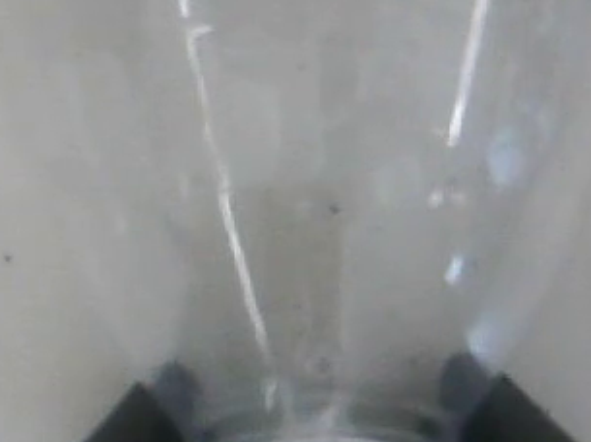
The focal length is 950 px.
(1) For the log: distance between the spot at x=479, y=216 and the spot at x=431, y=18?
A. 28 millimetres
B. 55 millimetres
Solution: A. 28 millimetres
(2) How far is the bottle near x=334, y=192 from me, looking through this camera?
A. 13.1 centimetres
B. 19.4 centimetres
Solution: A. 13.1 centimetres
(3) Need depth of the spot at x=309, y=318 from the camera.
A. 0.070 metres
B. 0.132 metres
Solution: B. 0.132 metres
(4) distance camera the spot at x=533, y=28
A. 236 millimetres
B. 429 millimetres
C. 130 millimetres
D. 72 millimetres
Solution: C. 130 millimetres
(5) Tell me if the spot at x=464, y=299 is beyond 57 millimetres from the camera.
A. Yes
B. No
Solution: A. Yes
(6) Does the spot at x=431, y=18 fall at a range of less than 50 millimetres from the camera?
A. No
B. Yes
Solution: A. No
